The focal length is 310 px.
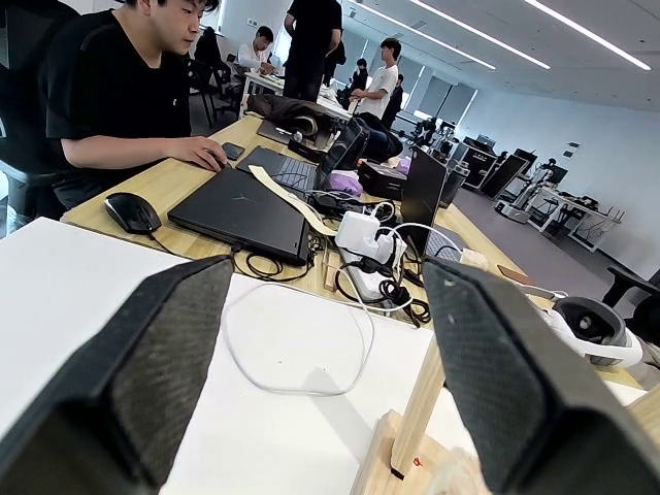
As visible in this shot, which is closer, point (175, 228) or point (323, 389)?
point (323, 389)

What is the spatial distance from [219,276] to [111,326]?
0.104 feet

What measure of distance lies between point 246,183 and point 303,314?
46.4 centimetres

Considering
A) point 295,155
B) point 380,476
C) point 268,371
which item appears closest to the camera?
point 380,476

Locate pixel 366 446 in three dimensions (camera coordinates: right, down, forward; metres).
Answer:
(0.043, 0.212, 0.347)

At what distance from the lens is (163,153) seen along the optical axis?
2.689ft

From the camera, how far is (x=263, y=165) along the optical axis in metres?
1.04

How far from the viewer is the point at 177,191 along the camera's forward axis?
2.265ft

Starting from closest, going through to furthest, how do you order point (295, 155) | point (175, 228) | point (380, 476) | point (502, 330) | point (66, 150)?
1. point (502, 330)
2. point (380, 476)
3. point (175, 228)
4. point (66, 150)
5. point (295, 155)

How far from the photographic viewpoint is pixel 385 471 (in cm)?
30.6

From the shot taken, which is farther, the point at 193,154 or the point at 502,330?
the point at 193,154

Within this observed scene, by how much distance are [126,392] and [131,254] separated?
1.613ft

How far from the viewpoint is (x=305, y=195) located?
0.91 metres

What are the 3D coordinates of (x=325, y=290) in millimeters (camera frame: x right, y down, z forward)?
(-5, 64, 571)

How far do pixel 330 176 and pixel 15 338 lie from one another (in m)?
0.90

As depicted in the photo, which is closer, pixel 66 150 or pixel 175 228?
pixel 175 228

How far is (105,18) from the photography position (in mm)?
773

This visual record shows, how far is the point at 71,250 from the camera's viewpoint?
43.6cm

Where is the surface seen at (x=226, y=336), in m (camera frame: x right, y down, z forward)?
(-0.131, 0.105, 0.404)

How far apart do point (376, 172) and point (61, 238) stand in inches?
39.63

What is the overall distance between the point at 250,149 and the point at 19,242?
856 mm

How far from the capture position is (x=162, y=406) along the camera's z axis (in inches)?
2.53

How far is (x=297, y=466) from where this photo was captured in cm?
30.6
